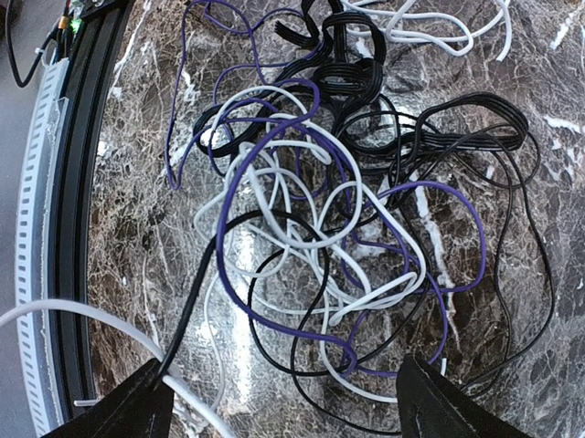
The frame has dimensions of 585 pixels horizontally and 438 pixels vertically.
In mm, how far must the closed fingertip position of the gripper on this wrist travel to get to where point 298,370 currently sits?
63

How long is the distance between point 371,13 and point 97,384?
32.3 centimetres

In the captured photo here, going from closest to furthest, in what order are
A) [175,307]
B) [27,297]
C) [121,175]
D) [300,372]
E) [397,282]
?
[397,282] → [300,372] → [175,307] → [121,175] → [27,297]

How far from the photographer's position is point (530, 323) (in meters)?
0.119

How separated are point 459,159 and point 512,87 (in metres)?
0.060

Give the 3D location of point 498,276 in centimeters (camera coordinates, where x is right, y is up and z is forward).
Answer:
(10.5, -2.7, 12.7)

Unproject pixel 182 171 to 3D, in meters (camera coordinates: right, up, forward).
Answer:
(-0.061, 0.029, 0.181)

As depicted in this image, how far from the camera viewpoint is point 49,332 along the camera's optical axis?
0.206 m

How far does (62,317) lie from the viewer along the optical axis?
0.205 metres

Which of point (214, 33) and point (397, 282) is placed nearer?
point (397, 282)

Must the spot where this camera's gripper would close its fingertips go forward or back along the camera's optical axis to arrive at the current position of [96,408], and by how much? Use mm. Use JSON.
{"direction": "back", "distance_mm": 35}

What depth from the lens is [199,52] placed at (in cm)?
18.9

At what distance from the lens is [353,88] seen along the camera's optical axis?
0.508 ft

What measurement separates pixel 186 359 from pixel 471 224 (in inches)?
6.83

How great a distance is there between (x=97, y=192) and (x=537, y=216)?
27.8 cm

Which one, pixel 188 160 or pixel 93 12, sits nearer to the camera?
pixel 188 160

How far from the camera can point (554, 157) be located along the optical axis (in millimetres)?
121

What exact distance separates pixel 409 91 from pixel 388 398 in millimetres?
158

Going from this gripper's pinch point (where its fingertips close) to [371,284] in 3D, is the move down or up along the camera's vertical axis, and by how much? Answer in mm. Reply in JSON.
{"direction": "up", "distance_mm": 21}

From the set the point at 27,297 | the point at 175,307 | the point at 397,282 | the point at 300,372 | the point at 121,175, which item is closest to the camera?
the point at 397,282

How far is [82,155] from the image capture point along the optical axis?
8.38 inches

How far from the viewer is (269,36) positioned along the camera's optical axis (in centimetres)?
17.5

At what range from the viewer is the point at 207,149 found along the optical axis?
6.73 inches

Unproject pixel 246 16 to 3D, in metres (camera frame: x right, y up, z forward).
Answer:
(-0.026, 0.138, 0.182)

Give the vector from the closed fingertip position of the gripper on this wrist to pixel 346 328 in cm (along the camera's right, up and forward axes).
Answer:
(3.1, -0.2, 5.2)

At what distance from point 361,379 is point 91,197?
8.51 inches

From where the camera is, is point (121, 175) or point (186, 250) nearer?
point (186, 250)
